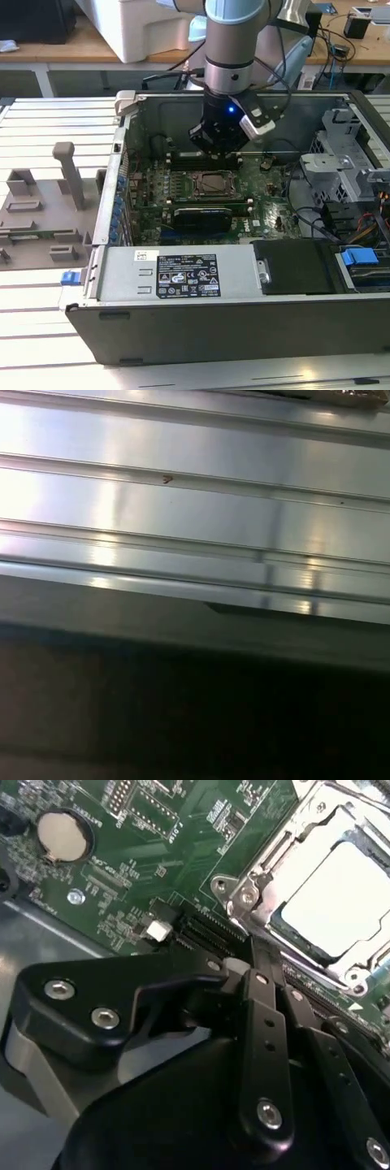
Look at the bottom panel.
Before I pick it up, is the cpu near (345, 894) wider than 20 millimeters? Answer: yes
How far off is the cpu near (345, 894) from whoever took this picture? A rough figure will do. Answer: around 144 millimeters
